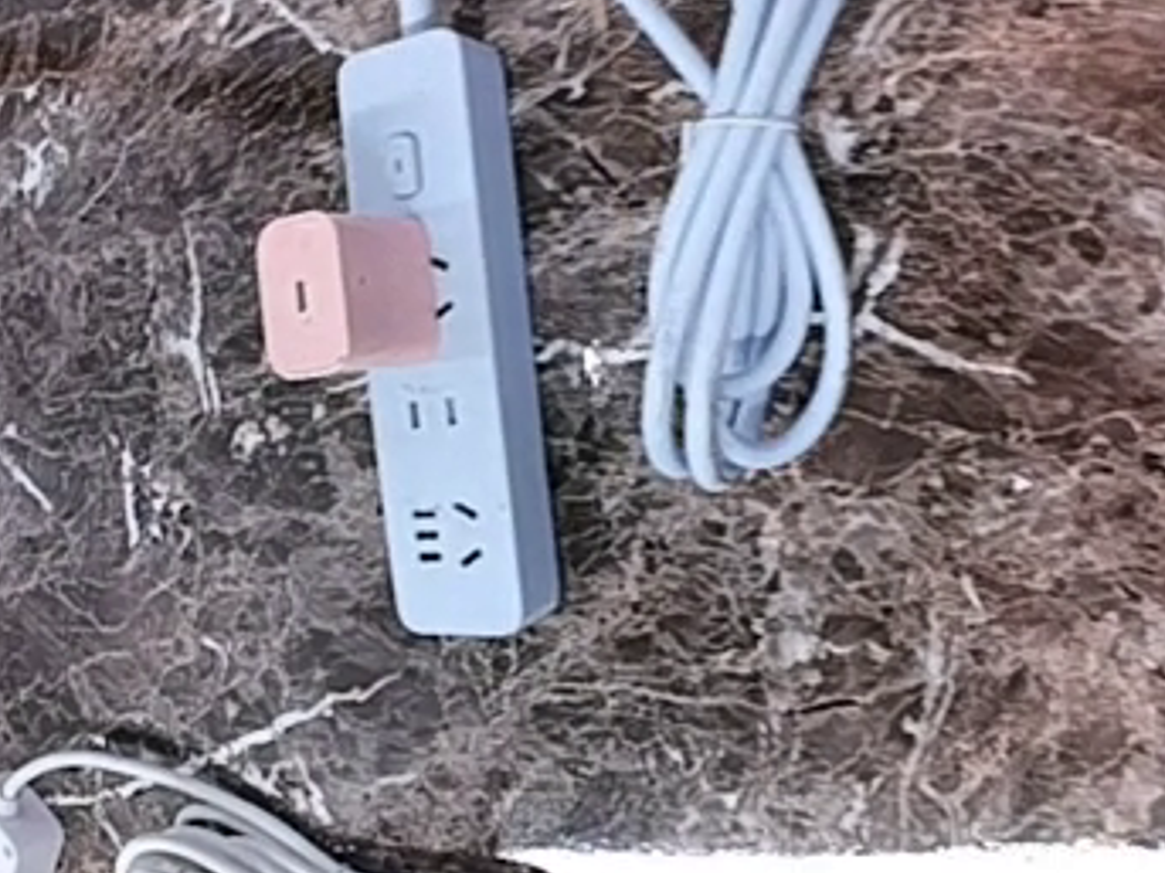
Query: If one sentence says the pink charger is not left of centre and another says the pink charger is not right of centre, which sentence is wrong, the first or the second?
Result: the first
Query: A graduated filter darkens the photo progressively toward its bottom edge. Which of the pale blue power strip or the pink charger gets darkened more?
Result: the pink charger
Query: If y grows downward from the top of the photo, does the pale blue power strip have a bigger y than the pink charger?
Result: no
